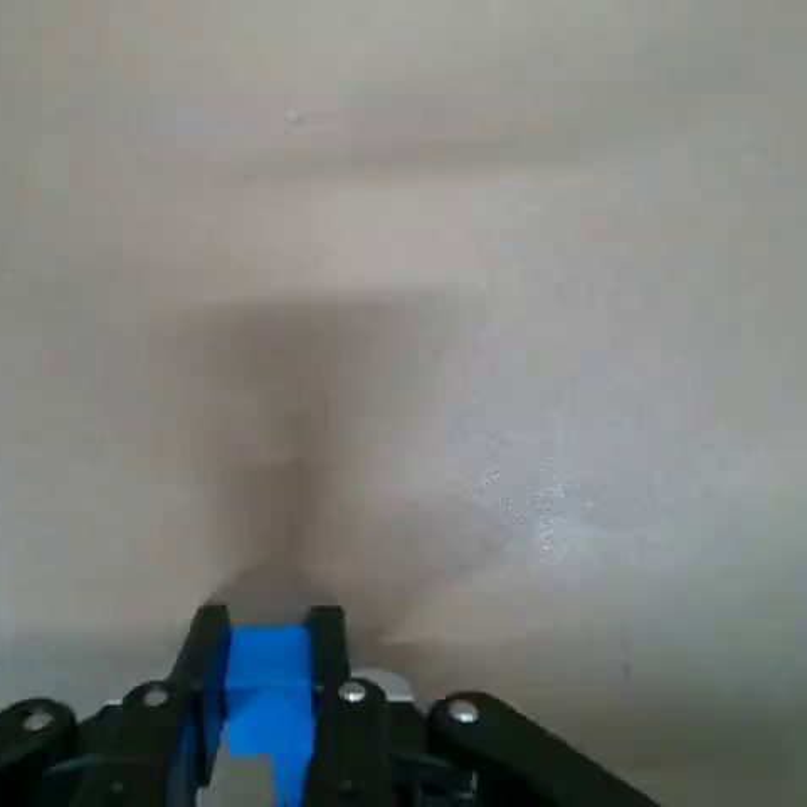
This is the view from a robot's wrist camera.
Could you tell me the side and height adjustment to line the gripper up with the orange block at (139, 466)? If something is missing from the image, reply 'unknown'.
unknown
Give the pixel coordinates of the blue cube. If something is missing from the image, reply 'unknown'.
(266, 701)
